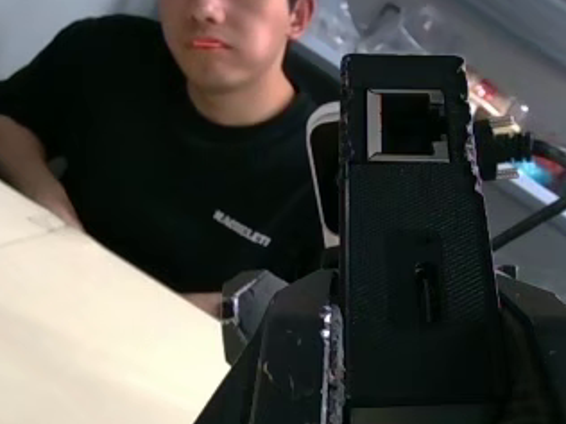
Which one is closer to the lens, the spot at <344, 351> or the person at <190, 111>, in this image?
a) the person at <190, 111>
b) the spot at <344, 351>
b) the spot at <344, 351>
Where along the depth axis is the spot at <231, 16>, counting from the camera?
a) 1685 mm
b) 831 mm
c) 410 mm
b) 831 mm
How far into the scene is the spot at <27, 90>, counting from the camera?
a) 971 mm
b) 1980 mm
a) 971 mm
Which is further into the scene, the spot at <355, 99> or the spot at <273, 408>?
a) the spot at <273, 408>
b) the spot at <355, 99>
b) the spot at <355, 99>
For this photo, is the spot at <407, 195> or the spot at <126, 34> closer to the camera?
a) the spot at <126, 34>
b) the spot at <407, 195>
b) the spot at <407, 195>
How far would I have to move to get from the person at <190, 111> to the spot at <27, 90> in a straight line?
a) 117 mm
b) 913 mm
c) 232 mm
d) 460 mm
c) 232 mm
